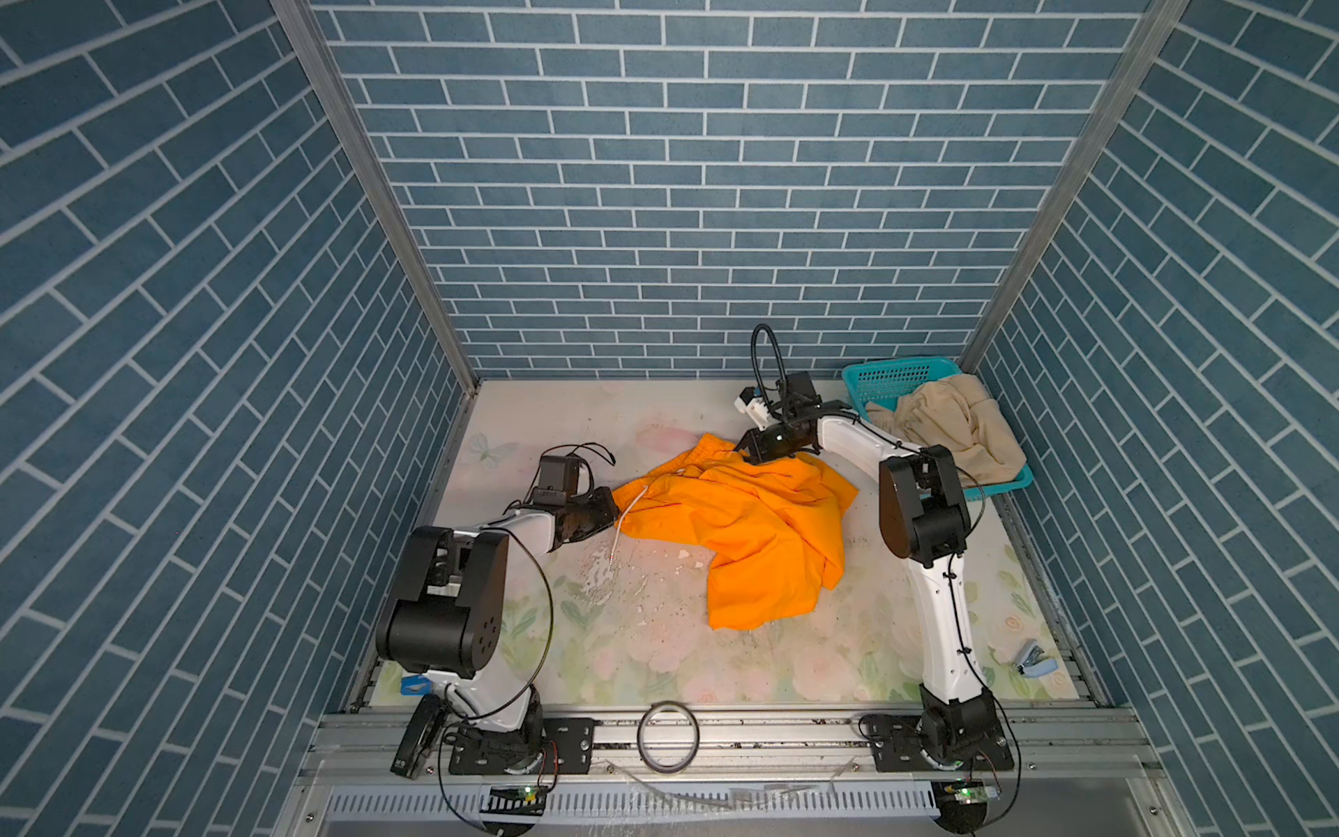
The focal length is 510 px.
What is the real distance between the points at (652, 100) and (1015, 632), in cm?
105.9
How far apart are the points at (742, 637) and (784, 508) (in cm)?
22.6
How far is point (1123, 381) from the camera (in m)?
0.798
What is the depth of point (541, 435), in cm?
113.6
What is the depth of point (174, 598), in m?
0.558
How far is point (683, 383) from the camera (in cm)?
126.1
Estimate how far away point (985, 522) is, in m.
1.003
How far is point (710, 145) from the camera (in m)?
0.869
